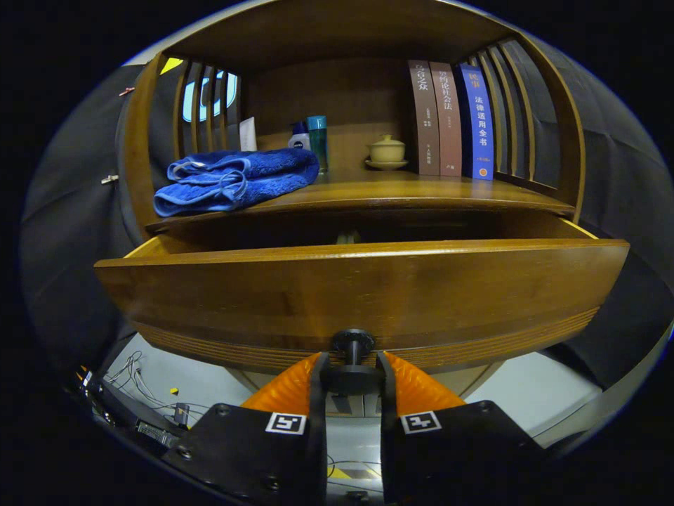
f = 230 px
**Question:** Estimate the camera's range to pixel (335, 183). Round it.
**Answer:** Approximately 29cm.

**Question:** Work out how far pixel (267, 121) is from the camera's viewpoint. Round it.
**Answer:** Approximately 45cm.

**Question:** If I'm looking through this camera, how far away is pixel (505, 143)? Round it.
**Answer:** Approximately 26cm.

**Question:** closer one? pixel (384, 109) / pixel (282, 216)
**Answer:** Pixel (282, 216).

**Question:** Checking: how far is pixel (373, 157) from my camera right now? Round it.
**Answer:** Approximately 40cm.

